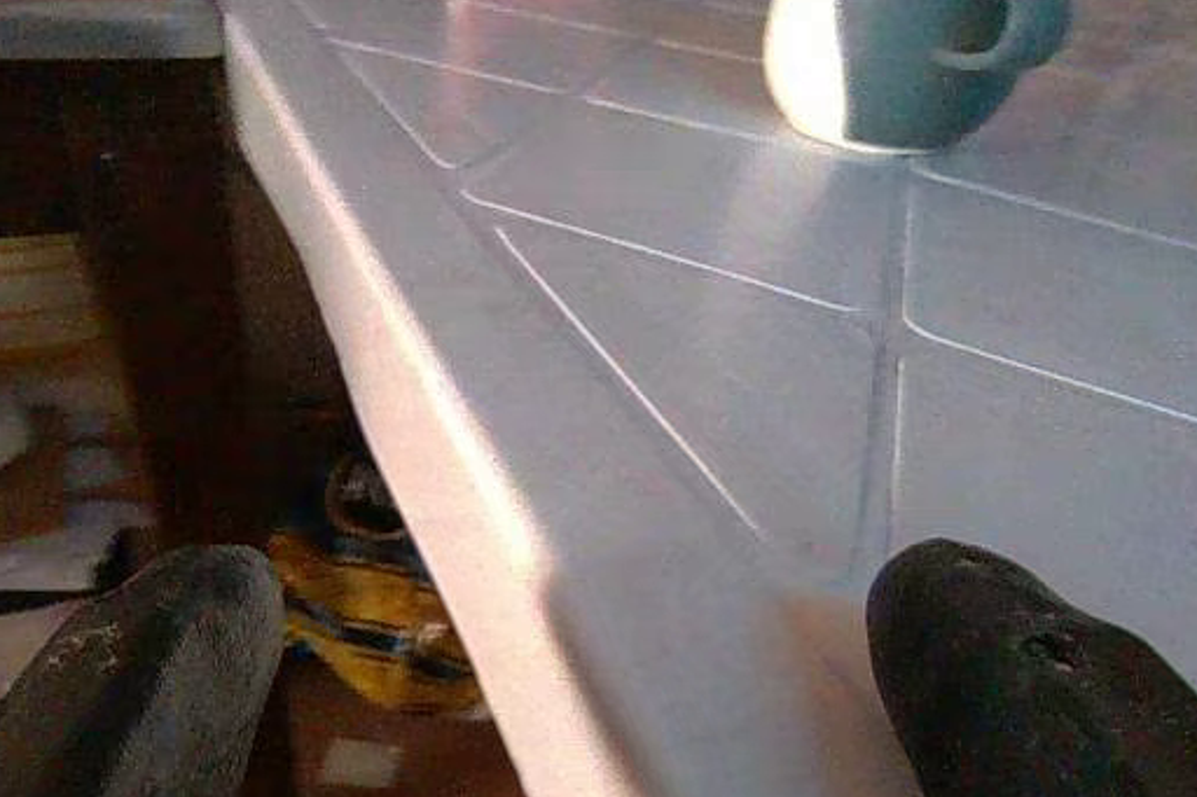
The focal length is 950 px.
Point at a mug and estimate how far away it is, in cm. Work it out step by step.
Location: (877, 66)
Endpoints: (765, 68), (1025, 68)
Span in pixels = 1025 − 765 = 260 px
Real span ≈ 6.8 cm
Distance = focal length × real span / span in pixels = 950 × 6.8 / 260 = 24.8 cm
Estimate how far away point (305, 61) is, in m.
0.308
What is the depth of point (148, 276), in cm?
41.3
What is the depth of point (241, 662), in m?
0.092
